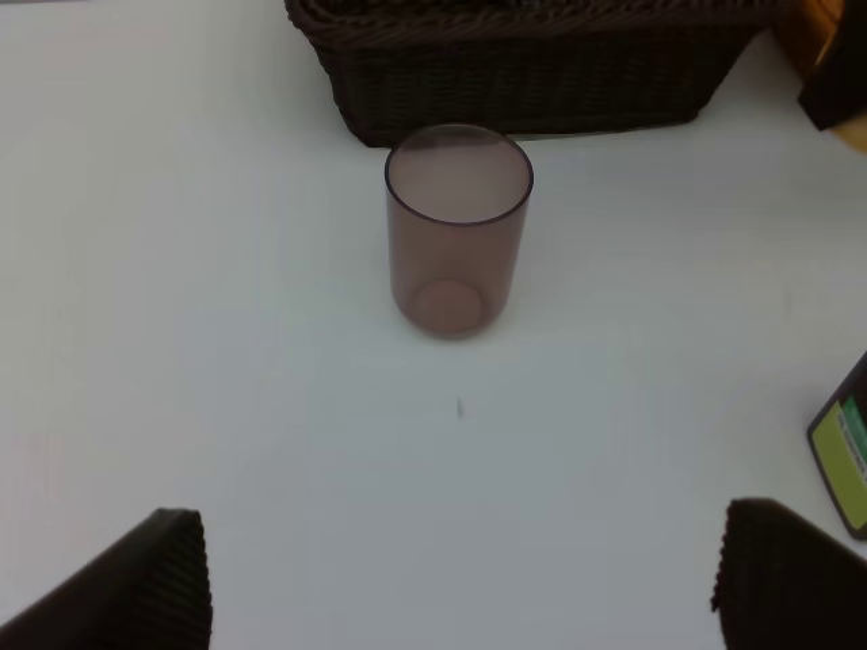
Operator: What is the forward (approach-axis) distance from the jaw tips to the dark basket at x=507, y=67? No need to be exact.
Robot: Approximately 39cm
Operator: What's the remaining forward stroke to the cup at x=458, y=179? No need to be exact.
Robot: Approximately 29cm
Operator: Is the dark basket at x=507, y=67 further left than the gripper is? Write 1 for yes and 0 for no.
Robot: 0
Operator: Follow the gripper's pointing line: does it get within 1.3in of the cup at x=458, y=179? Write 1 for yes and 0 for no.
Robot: 1
